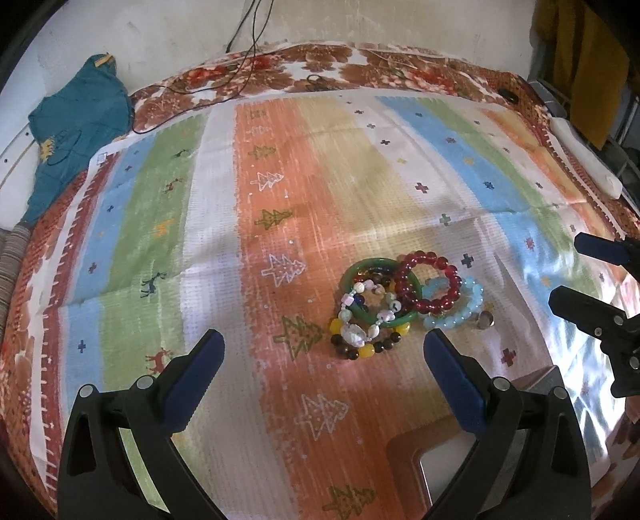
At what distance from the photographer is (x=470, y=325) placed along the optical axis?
0.205m

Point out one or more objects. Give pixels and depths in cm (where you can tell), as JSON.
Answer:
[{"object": "striped bedspread", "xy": [280, 180], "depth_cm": 29.7}, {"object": "bed", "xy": [400, 76], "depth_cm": 54.3}, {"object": "striped blanket", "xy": [224, 208], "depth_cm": 27.1}, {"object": "teal garment", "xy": [76, 132]}]

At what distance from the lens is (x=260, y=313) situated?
8.21 inches

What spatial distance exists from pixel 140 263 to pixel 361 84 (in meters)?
0.630

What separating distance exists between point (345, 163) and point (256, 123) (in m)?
0.198

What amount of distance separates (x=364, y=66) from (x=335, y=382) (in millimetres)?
772

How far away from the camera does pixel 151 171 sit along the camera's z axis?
317 millimetres

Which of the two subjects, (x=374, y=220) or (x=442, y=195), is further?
(x=442, y=195)

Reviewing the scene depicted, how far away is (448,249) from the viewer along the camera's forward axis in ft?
0.808

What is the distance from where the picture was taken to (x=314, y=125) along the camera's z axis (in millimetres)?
374

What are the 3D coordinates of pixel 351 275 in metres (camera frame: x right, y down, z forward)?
(0.025, 0.010, 0.229)

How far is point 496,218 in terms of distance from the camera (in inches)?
10.76

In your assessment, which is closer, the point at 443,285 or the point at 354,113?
the point at 443,285

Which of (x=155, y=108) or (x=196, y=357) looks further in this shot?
(x=155, y=108)

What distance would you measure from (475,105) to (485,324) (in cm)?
69.0

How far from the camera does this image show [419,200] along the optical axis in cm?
28.1

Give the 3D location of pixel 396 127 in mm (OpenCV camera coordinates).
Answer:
(130, -246, 382)

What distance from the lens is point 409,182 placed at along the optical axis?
11.75 inches
